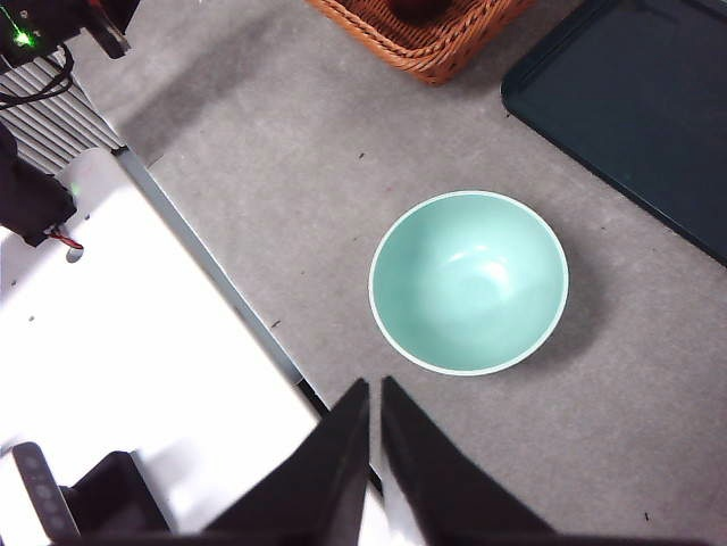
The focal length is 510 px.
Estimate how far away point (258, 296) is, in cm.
41.5
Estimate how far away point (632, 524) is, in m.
0.29
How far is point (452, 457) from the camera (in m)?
0.08
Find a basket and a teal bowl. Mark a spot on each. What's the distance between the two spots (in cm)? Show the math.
Basket: pixel (433, 51), depth ≈ 37.1 cm
Teal bowl: pixel (468, 279), depth ≈ 36.8 cm
Difference in the image plane ≈ 16.6 cm
Depth difference = 37.1 − 36.8 = 0.3 cm
Distance = √(difference in the image plane² + depth difference²) = √(16.6² + 0.3²) = 16.6 cm
